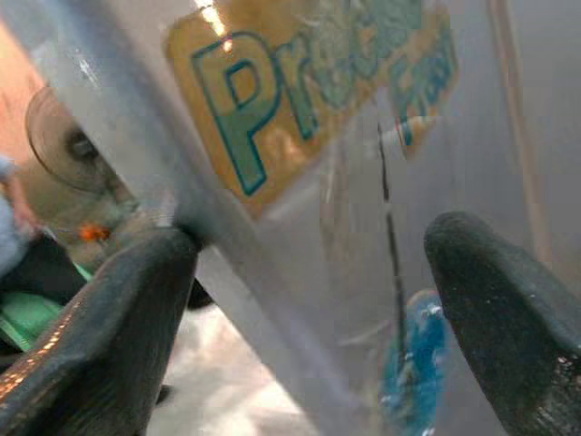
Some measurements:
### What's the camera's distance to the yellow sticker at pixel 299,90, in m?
0.104 metres

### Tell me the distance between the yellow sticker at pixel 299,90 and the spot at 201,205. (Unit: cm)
4.4 centimetres

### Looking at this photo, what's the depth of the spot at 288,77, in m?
0.100 metres

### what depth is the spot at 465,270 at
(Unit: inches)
3.2 inches

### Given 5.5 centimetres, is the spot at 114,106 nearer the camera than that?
No

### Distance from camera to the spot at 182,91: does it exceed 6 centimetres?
Yes

